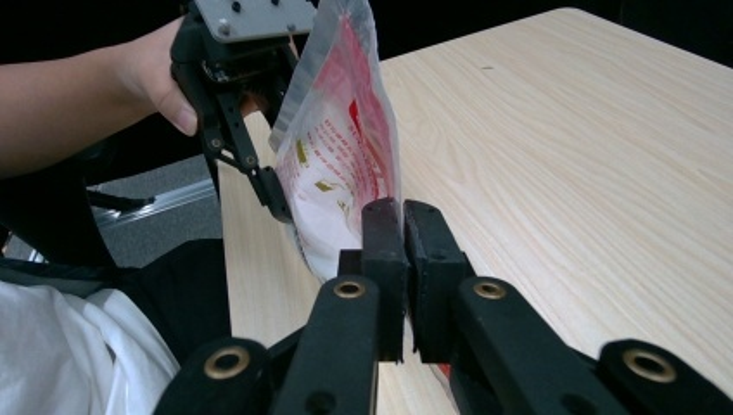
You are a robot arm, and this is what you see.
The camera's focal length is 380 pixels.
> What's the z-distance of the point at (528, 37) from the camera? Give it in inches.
21.9 inches
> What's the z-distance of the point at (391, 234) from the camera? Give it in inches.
3.5 inches
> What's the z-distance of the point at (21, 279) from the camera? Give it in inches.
14.0 inches
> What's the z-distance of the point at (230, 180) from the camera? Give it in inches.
16.9 inches
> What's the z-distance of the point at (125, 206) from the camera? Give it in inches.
52.0 inches
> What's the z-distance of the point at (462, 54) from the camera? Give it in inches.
21.6 inches
